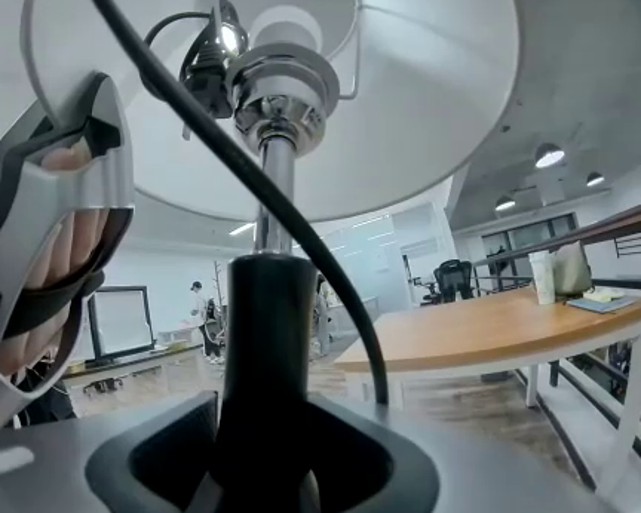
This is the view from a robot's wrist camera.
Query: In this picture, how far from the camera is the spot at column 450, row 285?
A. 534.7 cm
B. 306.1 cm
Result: B
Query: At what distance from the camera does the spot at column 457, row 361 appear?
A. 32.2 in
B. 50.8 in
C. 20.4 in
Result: C
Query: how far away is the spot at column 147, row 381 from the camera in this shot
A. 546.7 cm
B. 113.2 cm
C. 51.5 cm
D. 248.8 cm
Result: D
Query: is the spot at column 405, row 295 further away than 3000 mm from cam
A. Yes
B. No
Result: A
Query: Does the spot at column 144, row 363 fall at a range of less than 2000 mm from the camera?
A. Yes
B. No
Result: A
